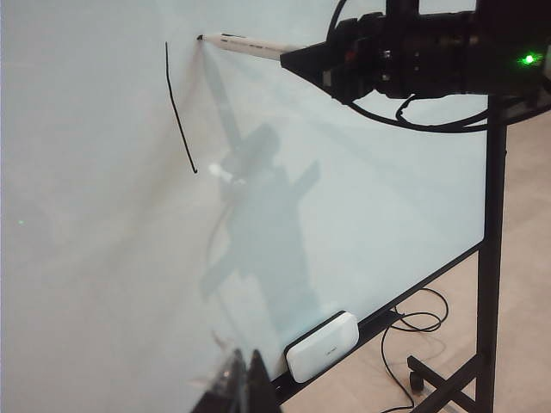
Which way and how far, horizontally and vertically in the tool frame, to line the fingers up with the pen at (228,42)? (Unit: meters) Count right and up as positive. (-0.05, 0.03)
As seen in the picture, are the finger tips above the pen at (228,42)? no
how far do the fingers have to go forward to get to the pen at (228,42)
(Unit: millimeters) 370
